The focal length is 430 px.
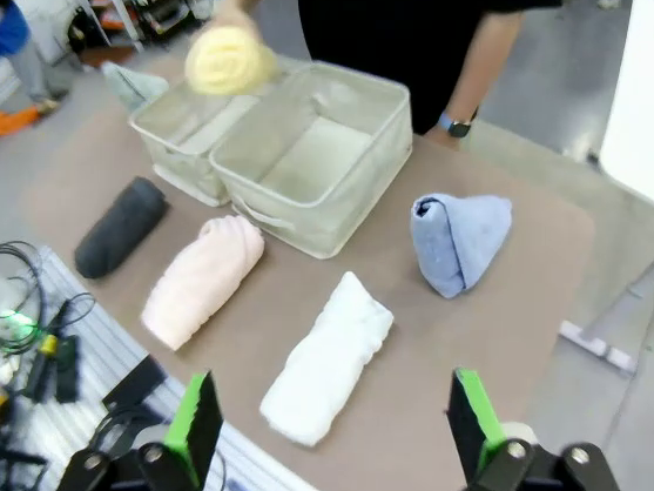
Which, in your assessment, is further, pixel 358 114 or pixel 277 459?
pixel 358 114

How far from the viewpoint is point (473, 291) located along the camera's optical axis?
1.980 feet

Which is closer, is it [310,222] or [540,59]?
[310,222]

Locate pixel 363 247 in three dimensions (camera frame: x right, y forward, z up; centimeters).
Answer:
(5.7, 67.1, -0.3)

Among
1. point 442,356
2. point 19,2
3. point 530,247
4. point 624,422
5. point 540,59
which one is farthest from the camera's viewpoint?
point 19,2

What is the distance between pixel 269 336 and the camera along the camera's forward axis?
61.6 centimetres

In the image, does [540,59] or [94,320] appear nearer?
[94,320]

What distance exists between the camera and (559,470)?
3.35 inches

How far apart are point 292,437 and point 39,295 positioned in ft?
2.517

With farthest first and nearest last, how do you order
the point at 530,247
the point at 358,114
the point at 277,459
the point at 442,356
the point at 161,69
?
the point at 161,69 > the point at 358,114 > the point at 530,247 > the point at 442,356 > the point at 277,459

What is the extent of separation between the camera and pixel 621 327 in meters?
1.385

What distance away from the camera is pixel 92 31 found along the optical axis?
2.836 meters

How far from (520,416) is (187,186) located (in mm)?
687

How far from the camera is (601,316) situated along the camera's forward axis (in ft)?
3.918

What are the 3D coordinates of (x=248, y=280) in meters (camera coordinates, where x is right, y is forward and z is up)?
(-0.125, 0.669, -0.055)

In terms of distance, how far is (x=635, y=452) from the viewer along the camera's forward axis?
1.133m

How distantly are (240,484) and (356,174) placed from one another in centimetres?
53.5

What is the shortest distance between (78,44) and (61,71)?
32.5 centimetres

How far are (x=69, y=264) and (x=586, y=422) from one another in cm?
162.9

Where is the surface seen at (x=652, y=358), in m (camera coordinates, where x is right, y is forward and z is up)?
(1.277, 1.293, -0.440)

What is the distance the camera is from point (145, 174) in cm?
83.9

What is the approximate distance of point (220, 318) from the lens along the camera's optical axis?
642mm

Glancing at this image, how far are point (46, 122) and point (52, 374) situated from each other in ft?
8.576
